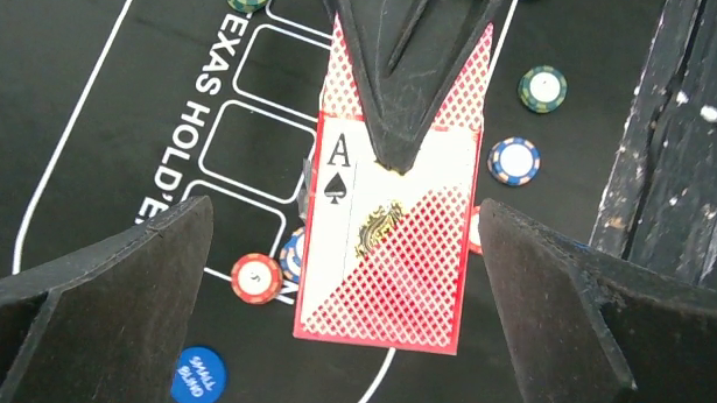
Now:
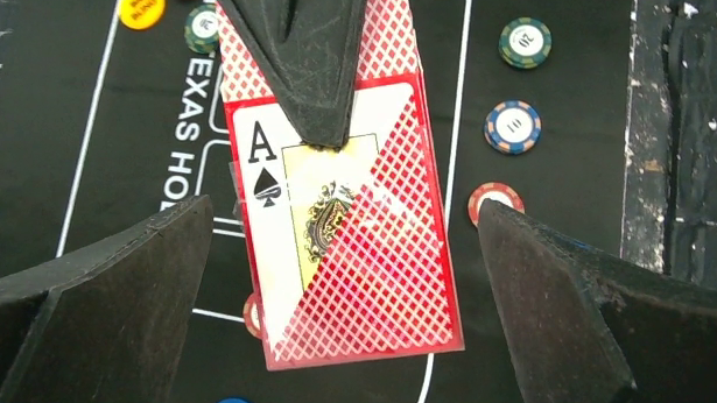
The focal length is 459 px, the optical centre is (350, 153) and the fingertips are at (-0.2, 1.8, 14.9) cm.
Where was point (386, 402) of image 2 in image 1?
[344, 377]
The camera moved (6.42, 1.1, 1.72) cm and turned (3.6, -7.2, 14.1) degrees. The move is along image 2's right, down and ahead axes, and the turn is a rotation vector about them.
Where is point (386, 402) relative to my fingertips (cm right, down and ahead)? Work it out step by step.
In image 1: (344, 377)
Lens distortion: small
Without the rotation = (344, 377) rotated by (-3.6, 7.2, -14.1) degrees = (463, 404)
Parallax in x = 463 - 386 = 77 px
Pixels from centre = 463 - 350 = 113 px
Depth = (focal length · move right - pixels from centre · move ahead) / parallax = (459 · 6.42 - 113 · 1.72) / 77 = (2946.78 - 194.36) / 77 = 2752.42 / 77 = 35.7 cm
Right of the camera ≈ 2.8 cm
Down from the camera ≈ 19.5 cm
Offset = (right, down, depth) - fingertips = (2.8, 19.5, 35.7) - (-0.2, 1.8, 14.9) = (3.0, 17.7, 20.8) cm
Would the fingertips close on that exact spot? no
